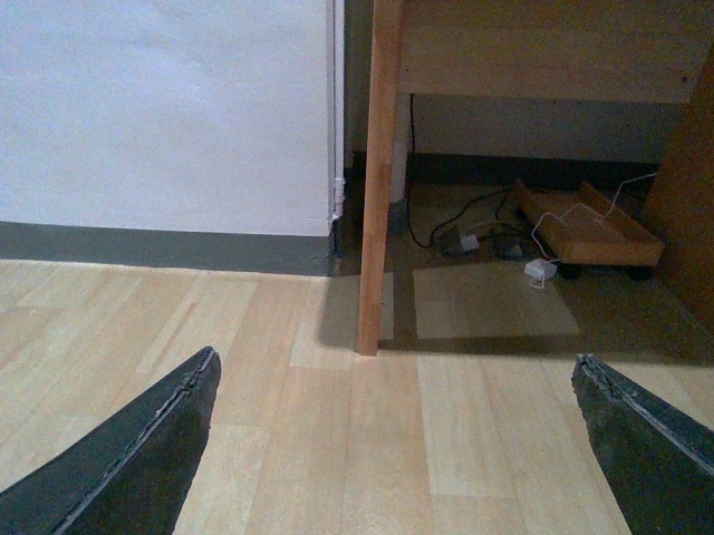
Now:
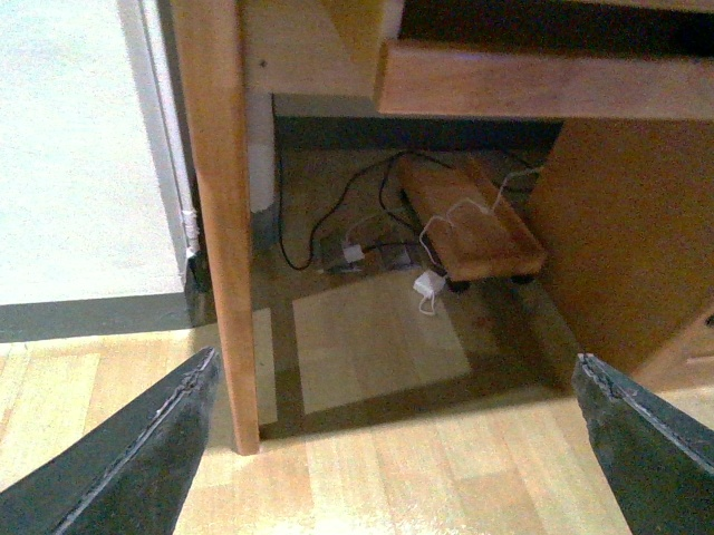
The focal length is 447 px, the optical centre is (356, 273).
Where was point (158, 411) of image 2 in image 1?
on the gripper
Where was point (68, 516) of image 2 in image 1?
on the gripper
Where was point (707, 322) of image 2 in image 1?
out of view
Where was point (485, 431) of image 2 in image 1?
out of view
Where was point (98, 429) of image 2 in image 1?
on the gripper
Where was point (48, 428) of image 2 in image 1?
hidden
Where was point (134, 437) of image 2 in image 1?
on the gripper
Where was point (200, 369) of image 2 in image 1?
on the gripper
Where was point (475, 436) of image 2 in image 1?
out of view
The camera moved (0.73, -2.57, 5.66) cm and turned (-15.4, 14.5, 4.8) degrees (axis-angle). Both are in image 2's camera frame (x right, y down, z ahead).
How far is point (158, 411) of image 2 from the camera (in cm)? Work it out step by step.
Same point in image 1: it moves with the camera, so can't triangulate
Estimated depth: about 7.7 cm
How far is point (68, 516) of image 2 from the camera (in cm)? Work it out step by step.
Same point in image 1: it moves with the camera, so can't triangulate
Estimated depth: about 5.7 cm
